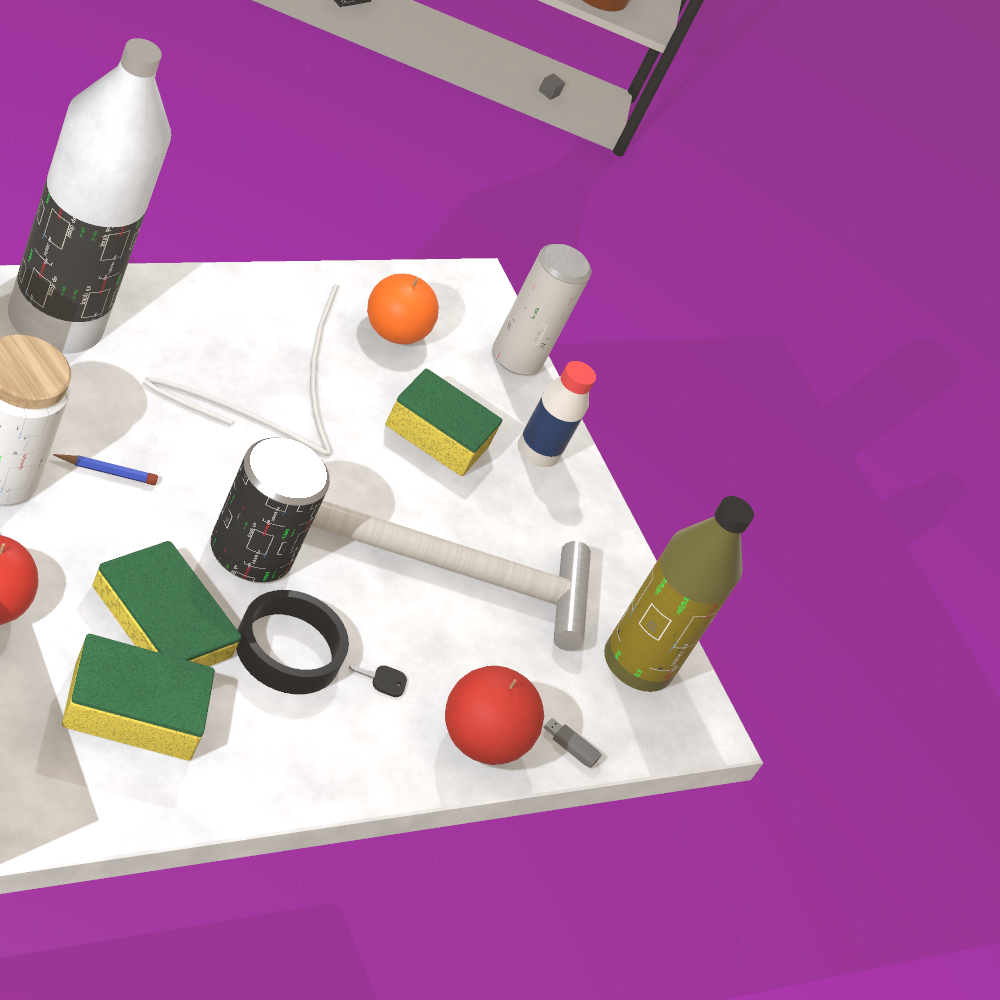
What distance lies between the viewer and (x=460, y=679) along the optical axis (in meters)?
1.988

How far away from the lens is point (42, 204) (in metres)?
2.056

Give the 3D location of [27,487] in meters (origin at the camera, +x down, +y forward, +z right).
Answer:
(-0.010, 1.991, -0.390)

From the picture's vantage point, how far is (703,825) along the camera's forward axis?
327.5 centimetres

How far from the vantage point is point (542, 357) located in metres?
2.330

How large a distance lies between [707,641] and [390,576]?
147.2cm

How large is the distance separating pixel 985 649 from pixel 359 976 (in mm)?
1274

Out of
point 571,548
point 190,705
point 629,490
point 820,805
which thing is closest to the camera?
point 190,705

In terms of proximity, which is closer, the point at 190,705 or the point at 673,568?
the point at 190,705

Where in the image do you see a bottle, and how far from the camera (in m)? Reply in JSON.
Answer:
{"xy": [557, 415], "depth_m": 2.222}

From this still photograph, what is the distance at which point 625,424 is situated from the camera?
3.771 m

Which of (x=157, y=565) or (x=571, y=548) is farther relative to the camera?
(x=571, y=548)

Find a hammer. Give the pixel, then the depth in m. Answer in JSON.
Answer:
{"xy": [478, 565], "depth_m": 2.121}

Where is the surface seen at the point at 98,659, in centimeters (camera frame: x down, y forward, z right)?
(12.4, 187.8, -31.3)

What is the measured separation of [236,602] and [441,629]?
0.184 m

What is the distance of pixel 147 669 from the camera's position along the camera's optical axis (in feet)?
6.198

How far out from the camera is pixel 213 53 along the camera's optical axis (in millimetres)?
4021

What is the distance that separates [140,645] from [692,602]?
0.464 meters

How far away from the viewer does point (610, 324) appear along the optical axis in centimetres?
392.3
